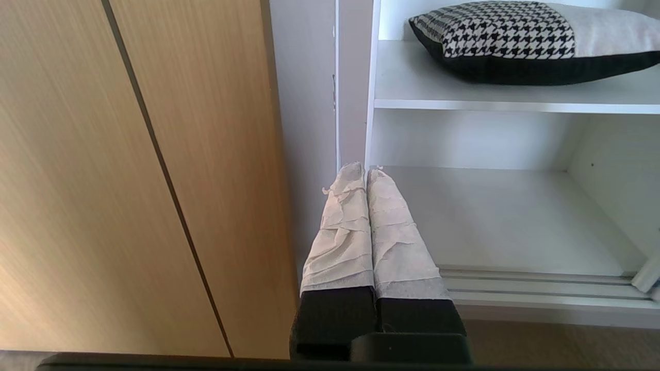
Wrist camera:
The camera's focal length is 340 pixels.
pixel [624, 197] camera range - 0.951 m
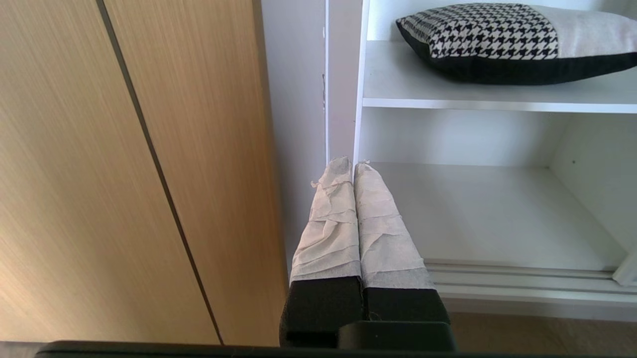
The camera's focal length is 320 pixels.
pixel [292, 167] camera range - 0.576 m
